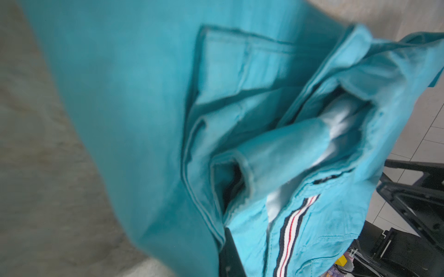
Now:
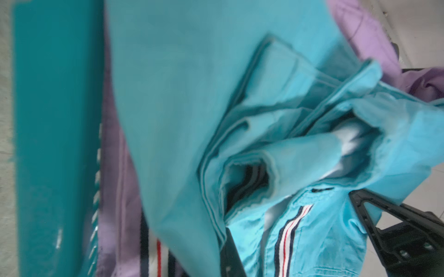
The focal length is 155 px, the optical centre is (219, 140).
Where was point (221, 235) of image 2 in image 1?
moved
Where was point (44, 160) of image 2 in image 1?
out of view
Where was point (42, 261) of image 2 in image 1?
out of view
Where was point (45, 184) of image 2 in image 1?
out of view
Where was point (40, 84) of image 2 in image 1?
out of view
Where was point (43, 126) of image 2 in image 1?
out of view
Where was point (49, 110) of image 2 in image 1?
out of view
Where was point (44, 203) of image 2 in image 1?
out of view
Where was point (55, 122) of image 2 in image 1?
out of view
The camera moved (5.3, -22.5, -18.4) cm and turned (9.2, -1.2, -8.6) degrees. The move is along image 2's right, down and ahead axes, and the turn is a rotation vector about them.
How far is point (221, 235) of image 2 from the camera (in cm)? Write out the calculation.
Match in image 1: it moved, so can't triangulate
Depth by eye ≈ 9.1 cm
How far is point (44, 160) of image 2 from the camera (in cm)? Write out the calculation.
Match in image 1: out of view, so can't triangulate
Depth by eye ≈ 4.9 cm
